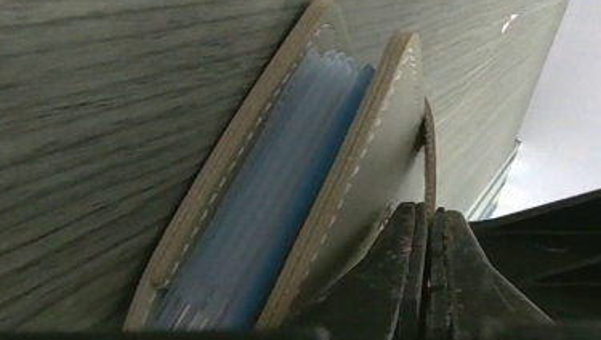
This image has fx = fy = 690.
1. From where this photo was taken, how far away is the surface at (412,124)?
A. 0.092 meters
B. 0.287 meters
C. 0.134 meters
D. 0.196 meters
C
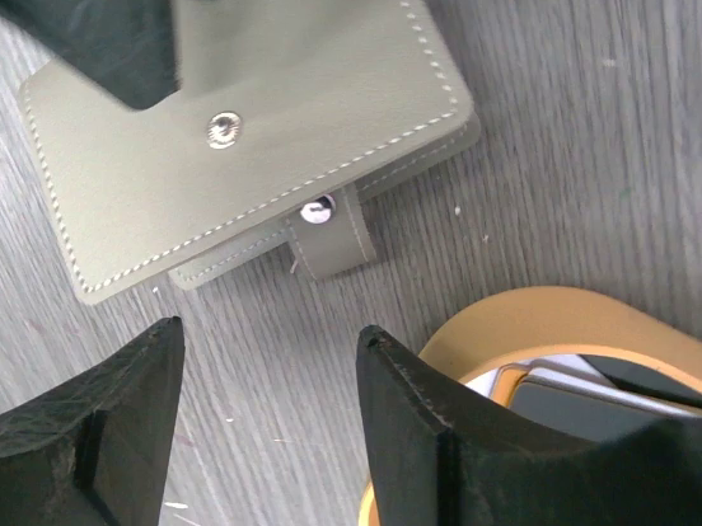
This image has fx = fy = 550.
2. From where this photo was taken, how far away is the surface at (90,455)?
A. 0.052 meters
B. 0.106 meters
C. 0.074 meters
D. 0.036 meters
C
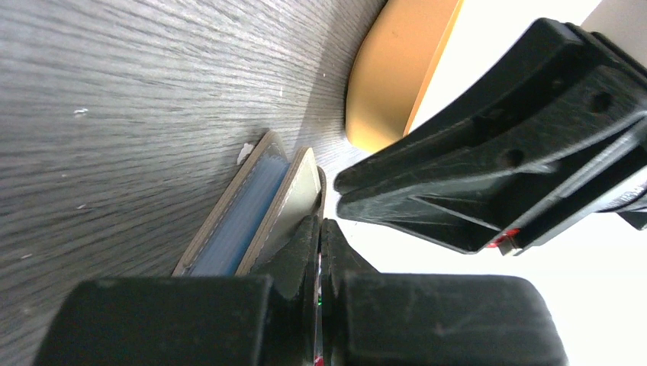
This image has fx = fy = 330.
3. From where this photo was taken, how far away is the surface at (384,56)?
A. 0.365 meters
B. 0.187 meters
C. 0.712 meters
B
